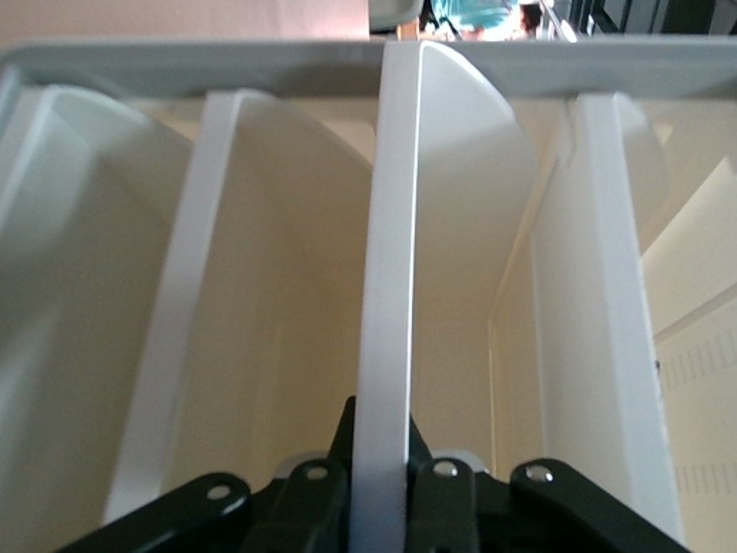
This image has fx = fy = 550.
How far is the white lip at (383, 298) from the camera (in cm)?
13.2
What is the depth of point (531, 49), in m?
0.191
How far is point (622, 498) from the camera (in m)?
0.142
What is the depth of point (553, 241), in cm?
21.9
